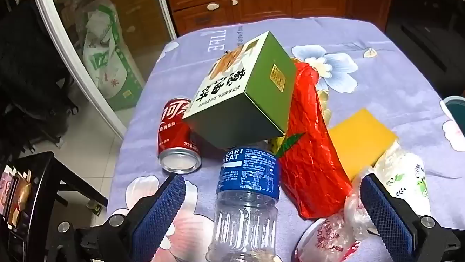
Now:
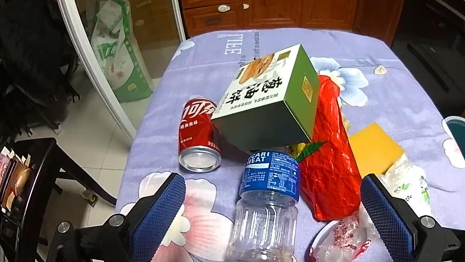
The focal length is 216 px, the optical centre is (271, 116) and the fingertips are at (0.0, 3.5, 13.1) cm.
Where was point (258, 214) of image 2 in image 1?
[233, 215]
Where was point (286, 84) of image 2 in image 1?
[248, 74]
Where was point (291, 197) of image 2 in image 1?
[267, 196]
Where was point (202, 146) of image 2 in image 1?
[179, 147]
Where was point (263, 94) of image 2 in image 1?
[227, 88]
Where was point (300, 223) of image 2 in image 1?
[285, 223]
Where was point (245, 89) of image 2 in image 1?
[213, 85]
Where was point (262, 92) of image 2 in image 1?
[227, 86]
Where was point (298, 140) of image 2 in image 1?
[271, 133]
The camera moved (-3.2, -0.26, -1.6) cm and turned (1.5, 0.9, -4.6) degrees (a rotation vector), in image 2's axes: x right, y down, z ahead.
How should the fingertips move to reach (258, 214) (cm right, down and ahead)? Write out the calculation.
Same point in image 1: (233, 215)
Lens distortion: too large to triangulate
Estimated depth ≈ 18.6 cm
Right of the camera ≈ -1.2 cm
Down from the camera ≈ 9.1 cm
From the fingertips = (right, down, depth) − fingertips = (-1.2, 9.1, 18.6) − (0.0, 3.5, 13.1) = (-1.2, 5.6, 5.5) cm
Between the fingers? no
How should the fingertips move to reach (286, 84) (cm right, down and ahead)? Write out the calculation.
Same point in image 1: (248, 74)
Lens distortion: small
Without the rotation = (248, 74) rotated by (-1.5, -0.9, 4.6) degrees = (248, 78)
Shift in x = 248 − 286 = -38 px
Pixels from centre = 248 − 271 = -23 px
Depth = (focal length × move right − pixels from centre × move ahead) / shift = (216 × (-3.2) − (-23) × (-1.6)) / (-38) = (-691.2 − 36.8) / (-38) = -728 / (-38) = 19.2 cm
Right of the camera = (x − centre x) × depth / focal length = (286 − 271) × 19.2 / 216 = 1.3 cm
Down from the camera = (y − centre y) × depth / focal length = (84 − 116) × 19.2 / 216 = -2.8 cm
From the fingertips = (right, down, depth) − fingertips = (1.3, -2.8, 19.2) − (0.0, 3.5, 13.1) = (1.3, -6.3, 6.1) cm
Between the fingers? no
